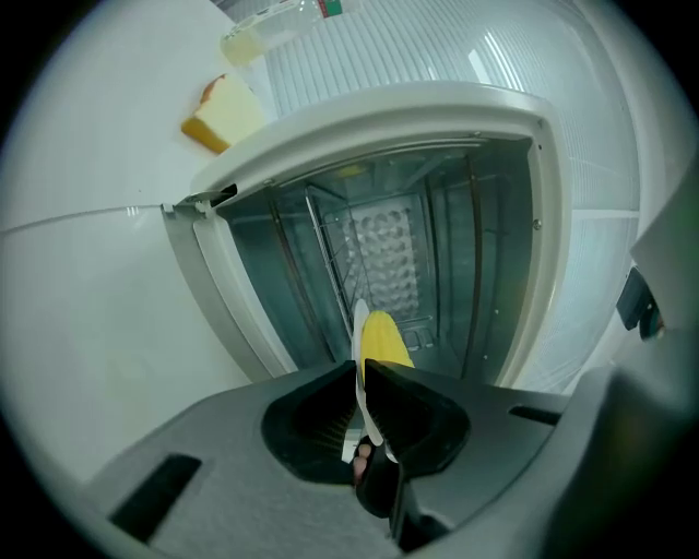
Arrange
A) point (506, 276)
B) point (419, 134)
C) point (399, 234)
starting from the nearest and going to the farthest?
point (419, 134), point (506, 276), point (399, 234)

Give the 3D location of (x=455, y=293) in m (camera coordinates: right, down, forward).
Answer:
(0.159, 0.021, 0.231)

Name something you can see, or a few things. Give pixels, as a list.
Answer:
- microwave (436, 120)
- clear bottle (272, 28)
- white plate (359, 323)

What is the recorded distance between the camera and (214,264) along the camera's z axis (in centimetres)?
9.9

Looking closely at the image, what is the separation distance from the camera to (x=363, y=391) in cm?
10.2

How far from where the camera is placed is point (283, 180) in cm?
8.7

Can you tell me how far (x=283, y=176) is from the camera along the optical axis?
8.1 centimetres

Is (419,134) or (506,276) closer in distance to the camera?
(419,134)

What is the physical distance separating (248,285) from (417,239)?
0.286 metres

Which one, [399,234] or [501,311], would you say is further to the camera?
[399,234]

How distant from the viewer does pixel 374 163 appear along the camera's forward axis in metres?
0.094

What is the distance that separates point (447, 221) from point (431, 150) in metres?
0.152

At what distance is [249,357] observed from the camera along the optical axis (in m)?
0.130

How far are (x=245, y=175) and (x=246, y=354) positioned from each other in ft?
0.471

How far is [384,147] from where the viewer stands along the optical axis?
0.242 feet

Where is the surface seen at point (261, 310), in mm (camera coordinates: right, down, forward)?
(-75, 25, 124)

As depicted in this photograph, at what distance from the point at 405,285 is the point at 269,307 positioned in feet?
0.928

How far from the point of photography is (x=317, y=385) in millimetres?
69
